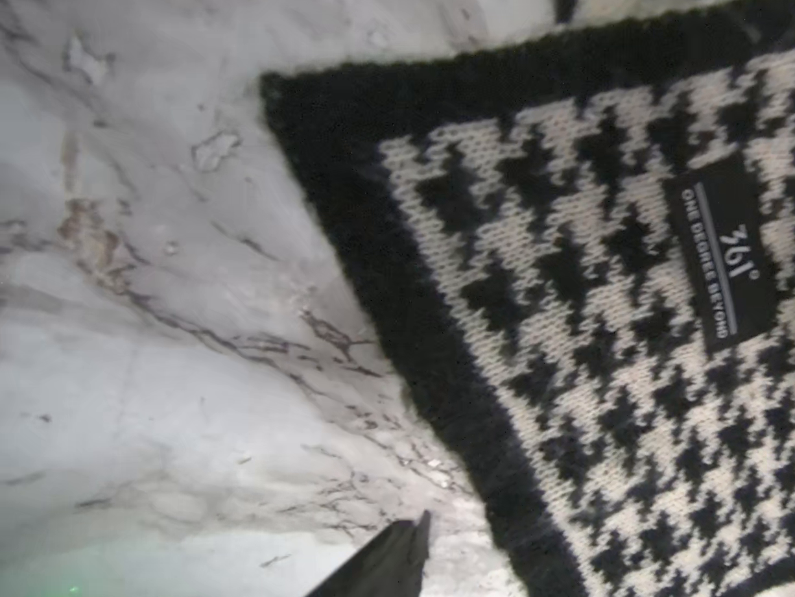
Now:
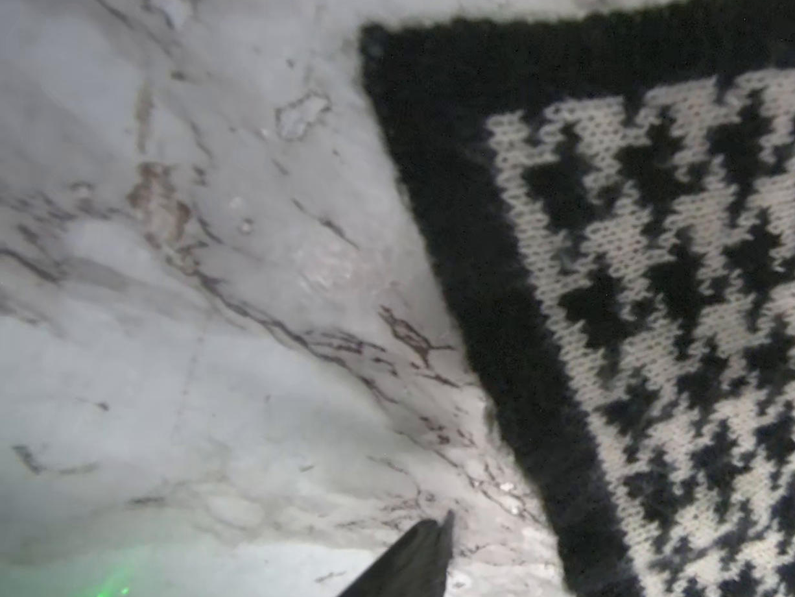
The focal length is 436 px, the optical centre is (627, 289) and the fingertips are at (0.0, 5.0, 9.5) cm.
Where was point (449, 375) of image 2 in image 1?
[370, 366]
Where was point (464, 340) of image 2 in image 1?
[377, 331]
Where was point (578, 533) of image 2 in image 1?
[502, 496]
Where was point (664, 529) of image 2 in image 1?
[578, 485]
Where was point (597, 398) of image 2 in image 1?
[503, 374]
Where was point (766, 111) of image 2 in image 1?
[621, 123]
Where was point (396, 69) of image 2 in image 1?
[294, 107]
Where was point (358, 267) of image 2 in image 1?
[277, 277]
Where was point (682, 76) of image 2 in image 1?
[544, 99]
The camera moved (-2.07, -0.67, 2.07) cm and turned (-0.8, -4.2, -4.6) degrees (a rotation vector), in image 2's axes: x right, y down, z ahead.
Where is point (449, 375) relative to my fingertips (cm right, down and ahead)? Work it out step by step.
Same point in image 1: (370, 366)
Lens distortion: small
Without the rotation = (370, 366) rotated by (0.8, 4.2, 4.6) degrees = (407, 338)
Shift in x = 407 - 449 = -42 px
Pixels from centre = 407 - 627 = -220 px
Depth = (focal length * move right - pixels from centre * move ahead) / shift = (436 * (-2.07) - (-220) * 2.07) / (-42) = (-902.52 - (-455.4)) / (-42) = -447.12 / (-42) = 10.6 cm
Right of the camera = (x - centre x) * depth / focal length = (449 - 627) * 10.6 / 436 = -4.3 cm
Down from the camera = (y - centre y) * depth / focal length = (375 - 289) * 10.6 / 436 = 2.1 cm
From the fingertips = (right, down, depth) - fingertips = (-4.3, 2.1, 10.6) - (0.0, 5.0, 9.5) = (-4.3, -2.9, 1.1) cm
If I closed now, would that point be between the fingertips? no
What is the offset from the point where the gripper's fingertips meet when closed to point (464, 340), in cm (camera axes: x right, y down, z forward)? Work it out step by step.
Same point in image 1: (377, 331)
Lens distortion: small
Without the rotation = (377, 331) rotated by (0.8, 4.2, 4.6) degrees = (416, 305)
Shift in x = 416 - 464 = -48 px
Pixels from centre = 416 - 627 = -211 px
Depth = (focal length * move right - pixels from centre * move ahead) / shift = (436 * (-2.07) - (-211) * 2.07) / (-48) = (-902.52 - (-436.77)) / (-48) = -465.75 / (-48) = 9.7 cm
Right of the camera = (x - centre x) * depth / focal length = (464 - 627) * 9.7 / 436 = -3.6 cm
Down from the camera = (y - centre y) * depth / focal length = (340 - 289) * 9.7 / 436 = 1.1 cm
From the fingertips = (right, down, depth) - fingertips = (-3.6, 1.1, 9.7) - (0.0, 5.0, 9.5) = (-3.6, -3.9, 0.2) cm
If I closed now, would that point be between the fingertips? no
